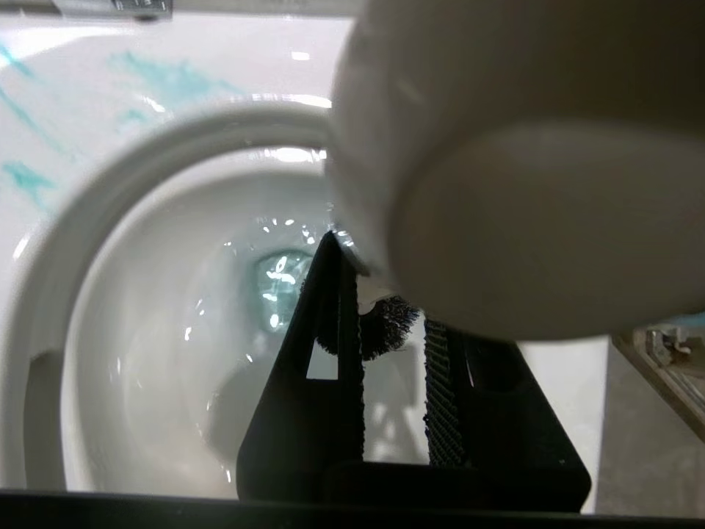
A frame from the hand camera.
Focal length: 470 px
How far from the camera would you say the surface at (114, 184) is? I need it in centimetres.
26.8 centimetres
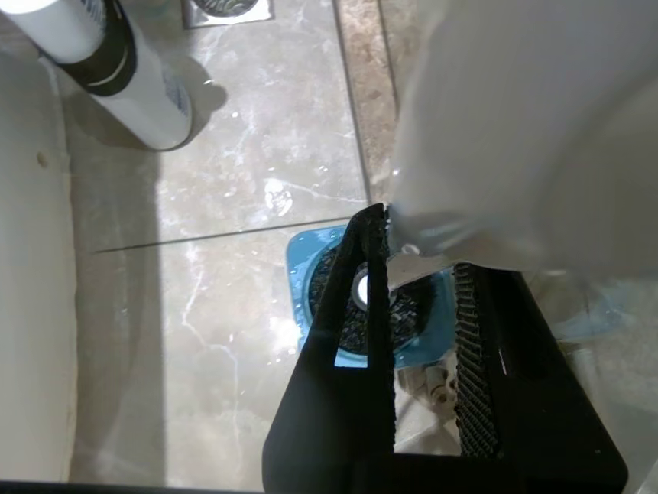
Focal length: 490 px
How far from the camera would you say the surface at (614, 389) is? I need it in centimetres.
45.2 centimetres
